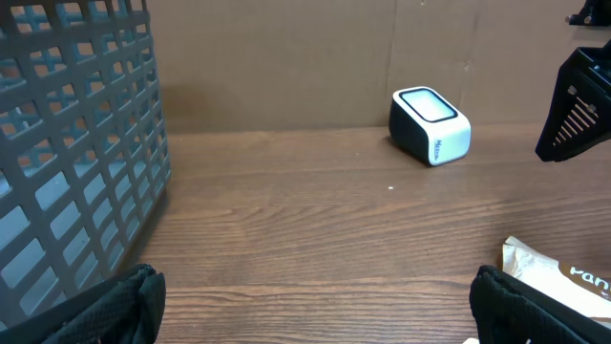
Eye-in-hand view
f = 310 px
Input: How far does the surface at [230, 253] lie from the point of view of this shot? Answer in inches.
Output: 13.2 in.
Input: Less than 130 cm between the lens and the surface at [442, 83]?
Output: Yes.
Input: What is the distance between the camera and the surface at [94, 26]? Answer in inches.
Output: 8.9 in.
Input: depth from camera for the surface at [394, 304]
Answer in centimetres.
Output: 27.6 cm.
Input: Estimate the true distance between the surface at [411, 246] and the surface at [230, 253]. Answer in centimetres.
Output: 19.7 cm.
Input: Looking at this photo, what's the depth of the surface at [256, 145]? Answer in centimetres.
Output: 56.3 cm.
